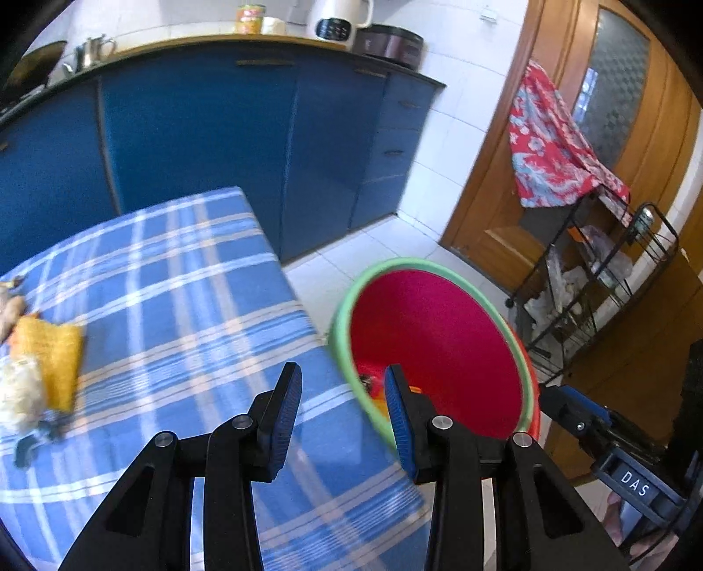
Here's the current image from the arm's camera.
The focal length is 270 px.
Give the depth of the point at x=516, y=279 relative to the camera. In mm, please. Format: JSON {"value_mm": 1139}
Estimate depth: the point at x=202, y=428. In mm, please. Format: JSON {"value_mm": 147}
In this picture, how far from the camera is the point at x=374, y=215 (mm)? Format: JSON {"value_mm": 1287}
Which is at a greater distance from the camera, the point at x=216, y=334 or the point at x=483, y=324? Format: JSON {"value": "point at x=483, y=324"}
Which is nearer in depth, the point at x=225, y=151 or the point at x=493, y=174? Format: JSON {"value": "point at x=225, y=151"}
Between the point at x=202, y=428 and the point at x=483, y=324, how far is it (mm)? Format: JSON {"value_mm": 348}
